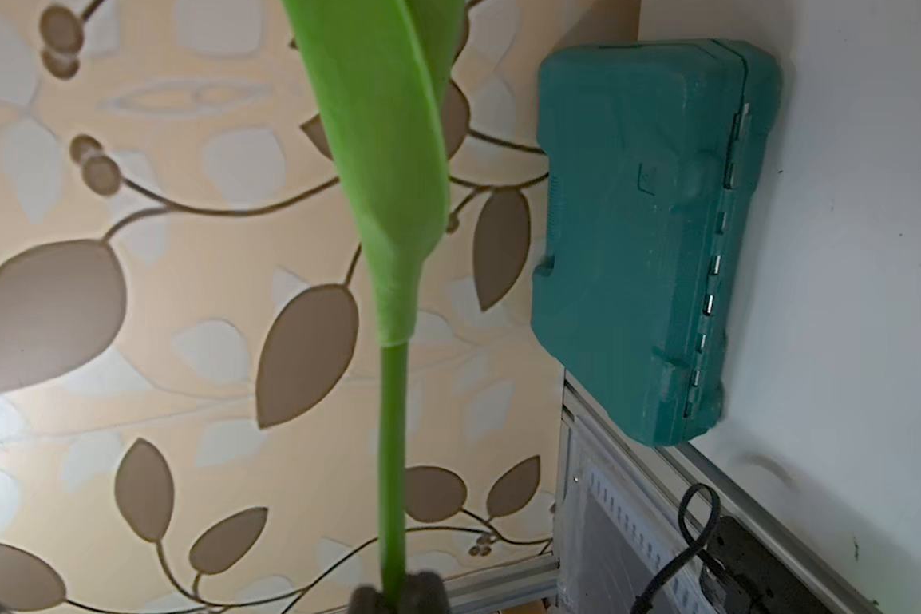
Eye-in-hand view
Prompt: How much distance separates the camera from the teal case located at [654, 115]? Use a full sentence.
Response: From the lens, the teal case located at [654, 115] is about 0.311 m away.

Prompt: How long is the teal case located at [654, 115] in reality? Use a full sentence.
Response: Taking its longest dimension, the teal case located at [654, 115] measures about 0.236 m.

